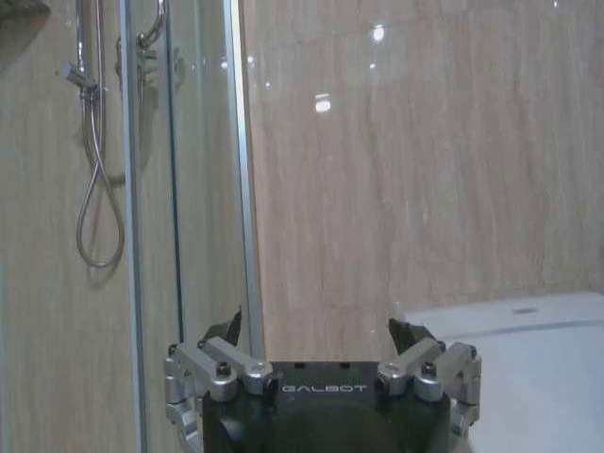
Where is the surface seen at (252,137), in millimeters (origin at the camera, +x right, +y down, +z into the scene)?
(-151, -206, 910)

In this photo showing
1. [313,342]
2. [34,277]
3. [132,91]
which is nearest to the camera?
[132,91]

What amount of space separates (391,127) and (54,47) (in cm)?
113.8

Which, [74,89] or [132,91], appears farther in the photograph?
[74,89]

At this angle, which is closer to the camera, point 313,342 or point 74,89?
point 313,342

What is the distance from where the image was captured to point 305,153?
882 millimetres

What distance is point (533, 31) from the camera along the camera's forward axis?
2.715 ft

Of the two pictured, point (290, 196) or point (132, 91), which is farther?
point (290, 196)

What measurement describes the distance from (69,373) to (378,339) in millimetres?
911

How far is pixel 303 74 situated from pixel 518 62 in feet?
1.952

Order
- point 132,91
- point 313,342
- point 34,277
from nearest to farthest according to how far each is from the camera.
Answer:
1. point 132,91
2. point 313,342
3. point 34,277

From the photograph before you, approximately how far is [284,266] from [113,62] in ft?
2.433

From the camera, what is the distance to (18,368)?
0.938 metres

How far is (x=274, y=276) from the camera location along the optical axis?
2.771ft

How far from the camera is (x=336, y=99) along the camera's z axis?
89.0cm

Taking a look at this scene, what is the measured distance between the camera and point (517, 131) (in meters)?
0.812

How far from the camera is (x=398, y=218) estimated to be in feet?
2.715

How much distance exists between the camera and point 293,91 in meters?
0.911

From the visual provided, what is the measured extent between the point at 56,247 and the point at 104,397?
0.389 metres

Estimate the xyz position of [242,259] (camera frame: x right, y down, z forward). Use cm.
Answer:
(-16.8, 6.0, 84.3)

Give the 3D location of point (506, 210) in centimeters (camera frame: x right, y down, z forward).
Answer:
(53.2, -3.7, 79.5)

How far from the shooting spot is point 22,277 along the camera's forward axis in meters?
0.973
